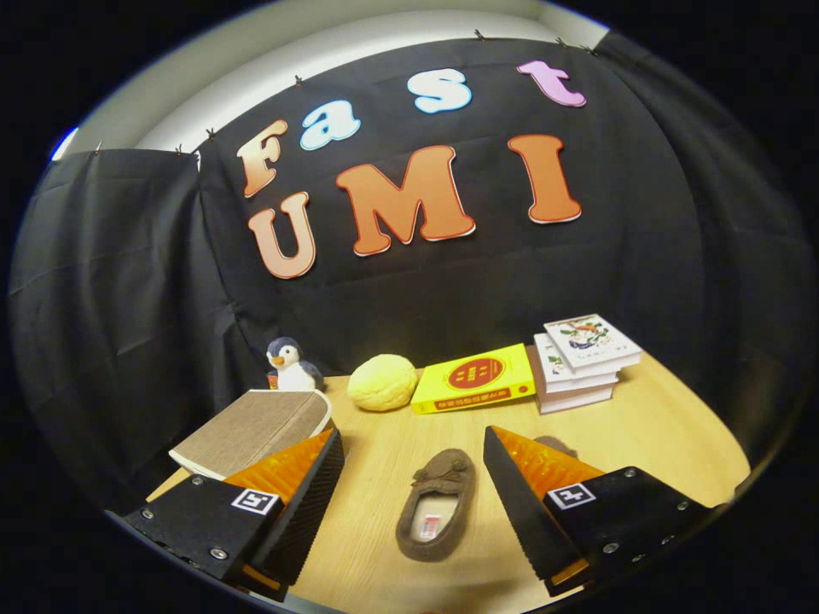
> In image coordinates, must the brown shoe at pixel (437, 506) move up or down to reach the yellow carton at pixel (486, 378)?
up
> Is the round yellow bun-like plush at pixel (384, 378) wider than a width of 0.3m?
nope
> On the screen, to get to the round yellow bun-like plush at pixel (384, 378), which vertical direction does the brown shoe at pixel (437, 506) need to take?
up
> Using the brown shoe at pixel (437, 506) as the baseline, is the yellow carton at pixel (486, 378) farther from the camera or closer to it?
farther
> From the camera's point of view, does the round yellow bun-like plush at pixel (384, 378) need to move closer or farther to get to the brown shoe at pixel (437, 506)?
closer
